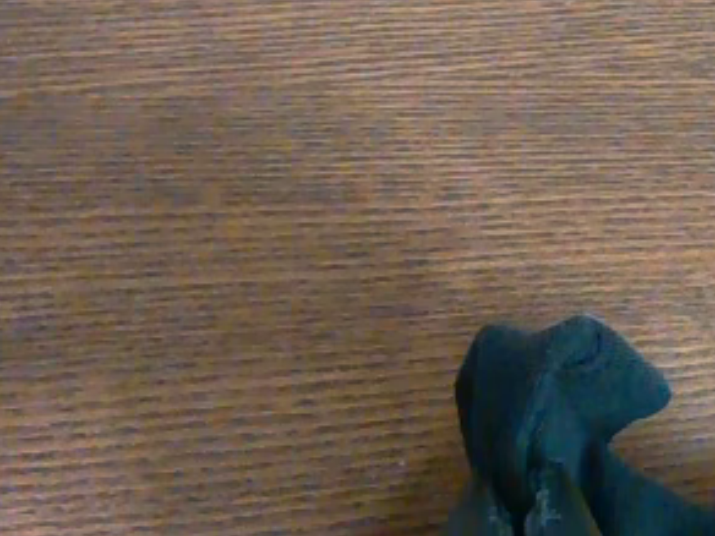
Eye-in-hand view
estimated depth of the surface at (544, 238) - 153 mm
camera range to the surface at (679, 50) - 156 mm
depth of the surface at (341, 81) - 158 mm
